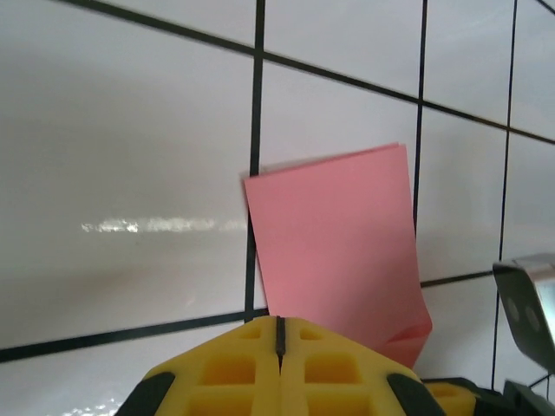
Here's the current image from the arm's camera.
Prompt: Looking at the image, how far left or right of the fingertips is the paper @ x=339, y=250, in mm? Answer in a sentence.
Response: Seen from the wrist camera, the paper @ x=339, y=250 is offset from the fingertips by 27 mm right.

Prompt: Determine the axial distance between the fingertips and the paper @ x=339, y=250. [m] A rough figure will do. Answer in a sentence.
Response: The remaining forward travel before the fingers are even with the paper @ x=339, y=250 is 0.06 m.

